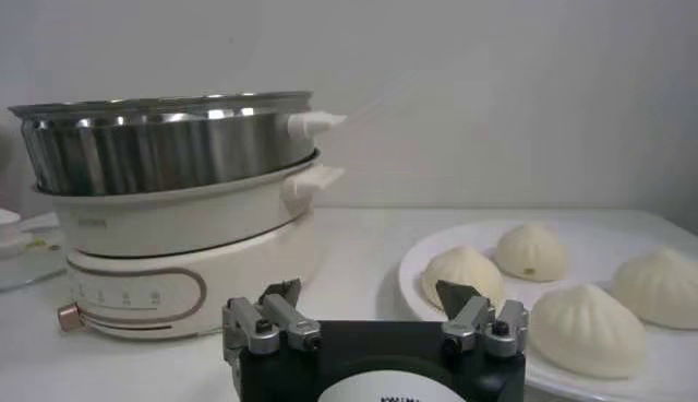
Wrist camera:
> Who's closer to the camera, pixel (x=570, y=235) or pixel (x=119, y=75)?
pixel (x=570, y=235)
> Along the viewing direction, how far away is pixel (x=169, y=156)? Answer in meters. A rough figure will do.
0.28 m
> Depth of pixel (x=175, y=229) from the viewer? Answer in meters. A rough figure will do.
0.30 m
> Determine whether pixel (x=357, y=381) or pixel (x=481, y=198) is closer to the camera.
pixel (x=357, y=381)
> Does the gap between the lens and pixel (x=211, y=237) exceed 0.61 m? Reply YES or NO.
NO
